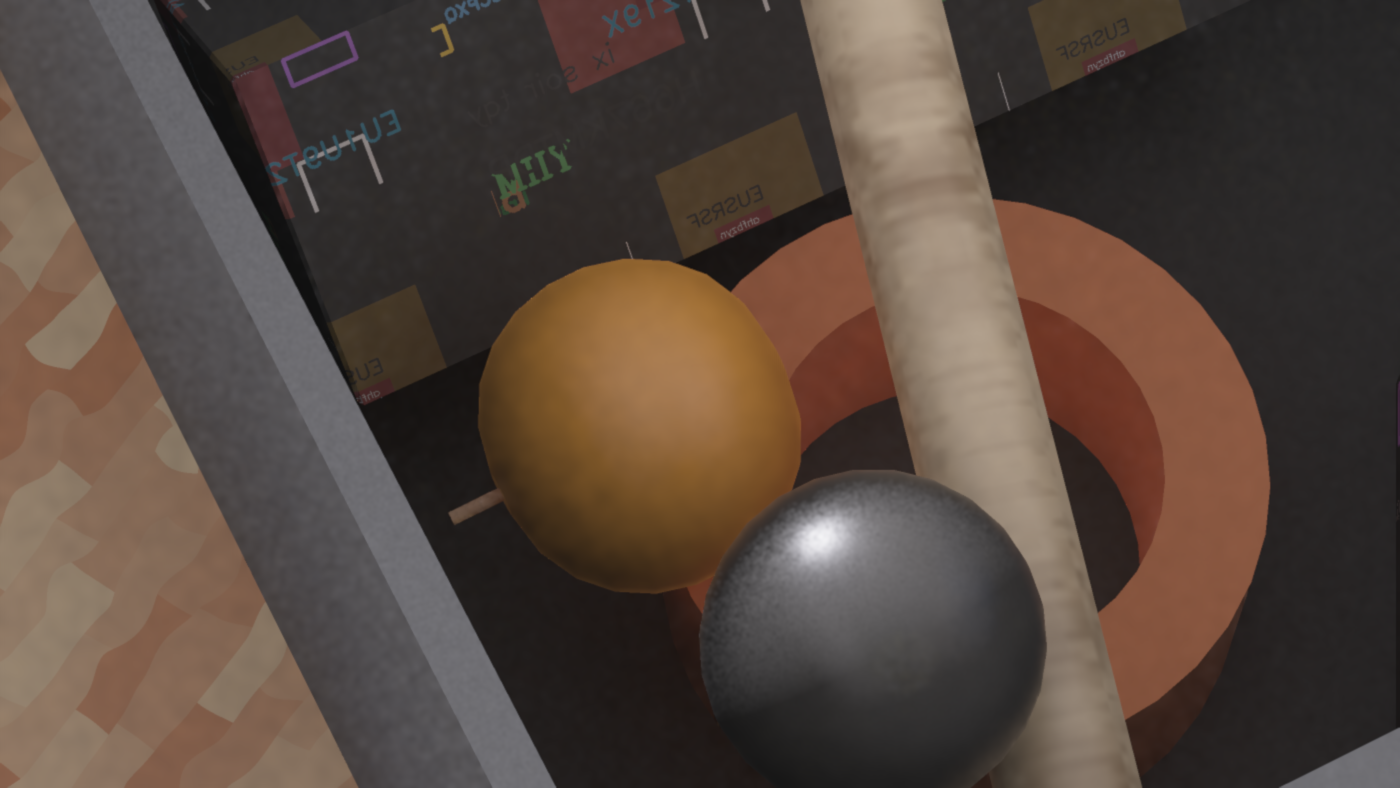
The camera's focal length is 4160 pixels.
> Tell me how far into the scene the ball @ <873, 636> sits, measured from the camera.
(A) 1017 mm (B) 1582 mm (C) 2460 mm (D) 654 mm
(D)
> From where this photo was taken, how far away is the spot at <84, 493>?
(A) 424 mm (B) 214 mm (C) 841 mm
(C)
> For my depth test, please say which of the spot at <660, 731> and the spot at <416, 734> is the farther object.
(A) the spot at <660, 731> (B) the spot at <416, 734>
(A)
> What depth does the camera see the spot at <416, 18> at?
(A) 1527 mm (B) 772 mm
(B)
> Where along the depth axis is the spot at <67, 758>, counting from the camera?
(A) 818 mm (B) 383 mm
(A)
